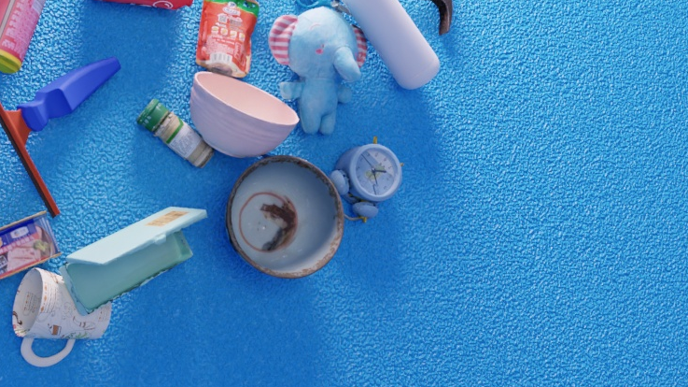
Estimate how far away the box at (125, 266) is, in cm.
104.0
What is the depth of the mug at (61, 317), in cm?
103.6
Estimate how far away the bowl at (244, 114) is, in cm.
113.8
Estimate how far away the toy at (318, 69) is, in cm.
120.0
